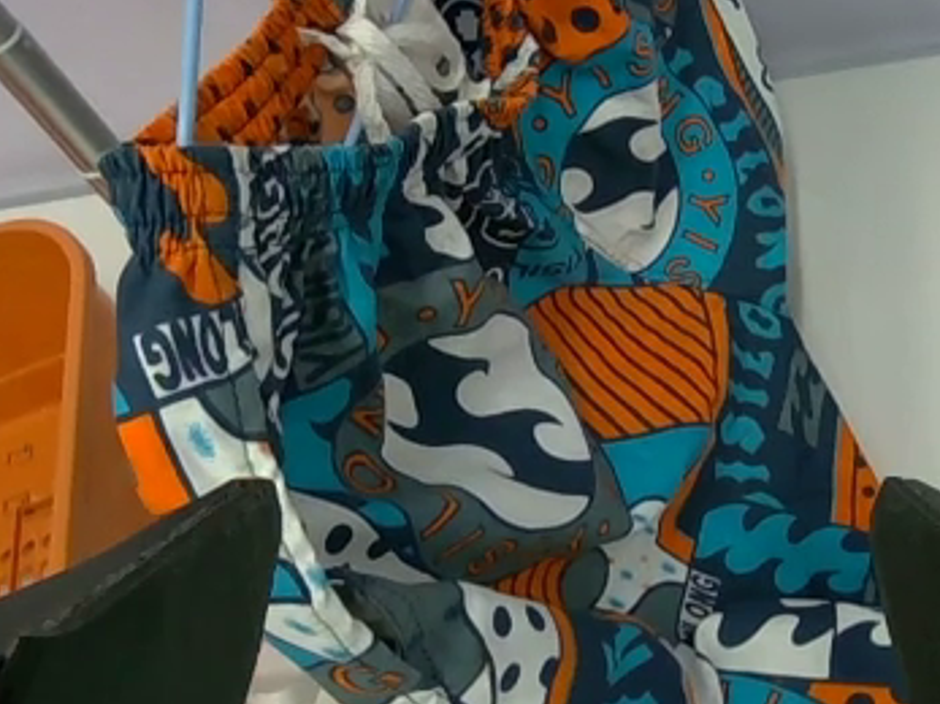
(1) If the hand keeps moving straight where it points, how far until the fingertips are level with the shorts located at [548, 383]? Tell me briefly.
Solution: Close to 189 millimeters.
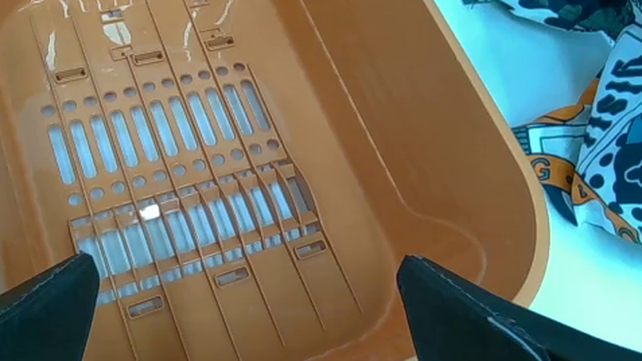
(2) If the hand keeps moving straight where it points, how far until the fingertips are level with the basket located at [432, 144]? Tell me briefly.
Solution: Close to 163 millimeters.
